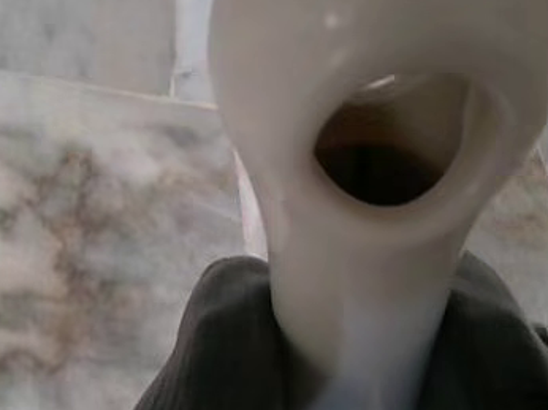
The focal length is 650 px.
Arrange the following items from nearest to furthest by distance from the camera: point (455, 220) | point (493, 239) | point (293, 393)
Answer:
point (455, 220)
point (293, 393)
point (493, 239)

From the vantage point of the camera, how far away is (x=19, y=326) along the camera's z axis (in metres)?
0.74

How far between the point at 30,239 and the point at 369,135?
28.74 inches

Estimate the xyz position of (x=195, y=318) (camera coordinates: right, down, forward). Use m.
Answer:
(-0.009, 0.013, 0.075)

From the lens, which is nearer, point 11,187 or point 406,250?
point 406,250

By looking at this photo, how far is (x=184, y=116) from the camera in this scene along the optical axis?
69.5 cm

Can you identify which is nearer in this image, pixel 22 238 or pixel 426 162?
pixel 426 162

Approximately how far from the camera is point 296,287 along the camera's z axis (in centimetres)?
7.0

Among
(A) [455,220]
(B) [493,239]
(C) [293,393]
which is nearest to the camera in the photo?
(A) [455,220]

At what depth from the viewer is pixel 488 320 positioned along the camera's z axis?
0.07 meters

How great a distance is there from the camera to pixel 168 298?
708 mm

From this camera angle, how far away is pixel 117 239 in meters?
0.71

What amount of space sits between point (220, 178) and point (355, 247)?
24.83 inches

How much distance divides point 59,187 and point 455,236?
711 mm

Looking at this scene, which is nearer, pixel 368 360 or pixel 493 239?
pixel 368 360

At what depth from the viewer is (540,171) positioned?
0.63 m

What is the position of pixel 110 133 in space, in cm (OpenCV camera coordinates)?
(-17.6, -7.6, 71.2)

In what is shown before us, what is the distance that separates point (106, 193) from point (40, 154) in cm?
8.9

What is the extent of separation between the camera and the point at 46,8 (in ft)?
2.37

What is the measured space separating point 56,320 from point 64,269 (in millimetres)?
60

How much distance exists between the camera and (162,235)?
70.5cm

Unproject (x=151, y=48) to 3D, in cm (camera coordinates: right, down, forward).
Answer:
(-12.8, -16.4, 70.0)

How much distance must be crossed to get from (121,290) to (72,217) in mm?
97
